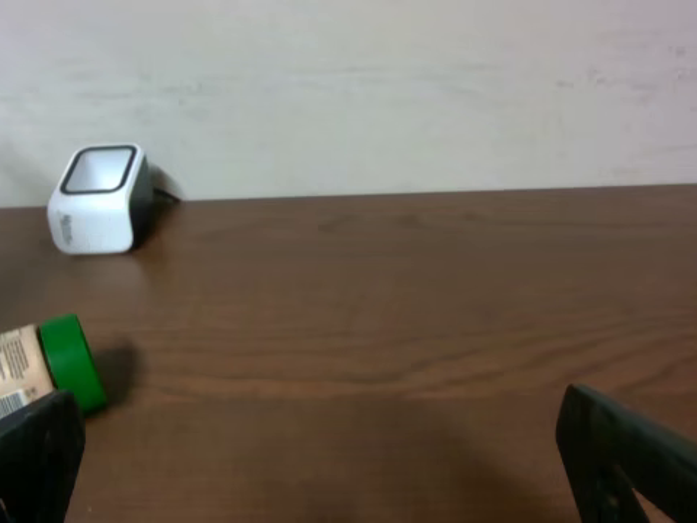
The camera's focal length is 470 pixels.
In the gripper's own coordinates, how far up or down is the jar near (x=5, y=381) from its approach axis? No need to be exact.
down 0.10 m
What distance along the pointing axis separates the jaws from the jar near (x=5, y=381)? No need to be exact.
about 0.14 m
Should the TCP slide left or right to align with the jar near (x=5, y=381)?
left
